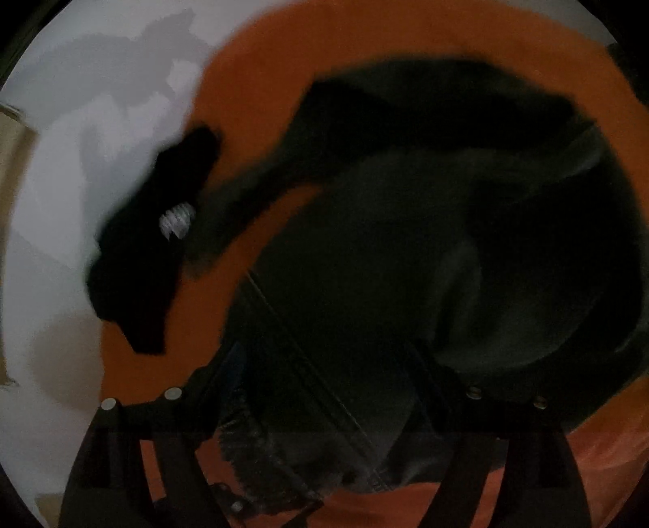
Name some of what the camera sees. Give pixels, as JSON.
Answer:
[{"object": "jacket", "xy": [405, 243]}]

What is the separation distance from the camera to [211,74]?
14.94 inches

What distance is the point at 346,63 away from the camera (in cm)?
27.1

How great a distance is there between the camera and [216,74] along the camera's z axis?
0.375m

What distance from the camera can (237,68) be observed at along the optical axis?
36.0 cm
